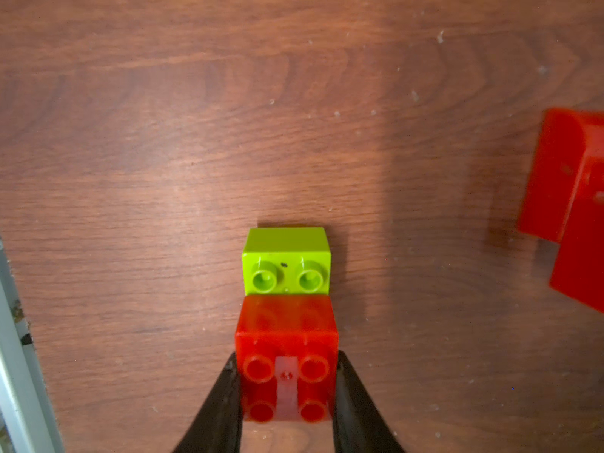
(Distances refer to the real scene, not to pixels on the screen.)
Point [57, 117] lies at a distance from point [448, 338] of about 20 centimeters.
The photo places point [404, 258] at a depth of 12 centimeters.
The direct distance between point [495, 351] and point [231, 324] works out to 13 centimeters.
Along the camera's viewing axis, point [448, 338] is 13 centimeters out.
